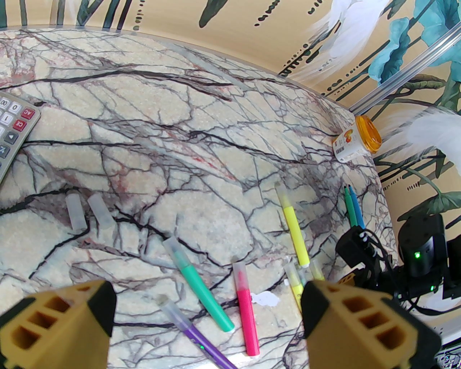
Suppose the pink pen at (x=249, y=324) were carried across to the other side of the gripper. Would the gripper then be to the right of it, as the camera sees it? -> Yes
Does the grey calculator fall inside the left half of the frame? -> Yes
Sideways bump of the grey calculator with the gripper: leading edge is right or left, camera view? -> Left
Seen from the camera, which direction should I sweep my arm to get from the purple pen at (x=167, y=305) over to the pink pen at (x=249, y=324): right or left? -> Right
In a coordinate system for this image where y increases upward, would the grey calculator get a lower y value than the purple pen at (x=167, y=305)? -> No
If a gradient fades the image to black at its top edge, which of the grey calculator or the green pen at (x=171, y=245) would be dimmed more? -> The grey calculator
